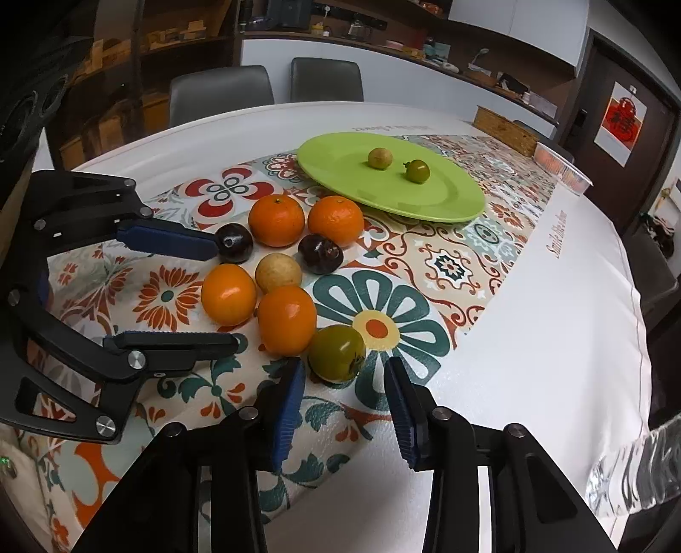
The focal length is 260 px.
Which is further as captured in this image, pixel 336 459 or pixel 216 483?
pixel 336 459

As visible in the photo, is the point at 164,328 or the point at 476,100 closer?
the point at 164,328

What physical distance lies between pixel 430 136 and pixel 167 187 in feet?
1.668

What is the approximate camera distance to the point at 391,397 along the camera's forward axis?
9.9cm

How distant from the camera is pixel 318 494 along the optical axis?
0.301 feet

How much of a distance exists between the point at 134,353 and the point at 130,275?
11.5cm

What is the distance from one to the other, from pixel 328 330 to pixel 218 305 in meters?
0.057

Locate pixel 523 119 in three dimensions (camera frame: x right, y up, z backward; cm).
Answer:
(121.6, 117.6, -117.3)

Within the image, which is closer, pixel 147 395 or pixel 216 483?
pixel 216 483

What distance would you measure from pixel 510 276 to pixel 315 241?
0.178 m

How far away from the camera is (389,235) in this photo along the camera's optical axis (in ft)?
0.683

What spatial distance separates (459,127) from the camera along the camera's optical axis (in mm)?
663

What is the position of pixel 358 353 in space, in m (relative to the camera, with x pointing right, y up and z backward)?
(0.006, -0.027, -0.116)

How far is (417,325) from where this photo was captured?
15.8 cm

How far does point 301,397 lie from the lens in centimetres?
10.4

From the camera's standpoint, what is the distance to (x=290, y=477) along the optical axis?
0.095m

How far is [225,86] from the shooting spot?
614 mm
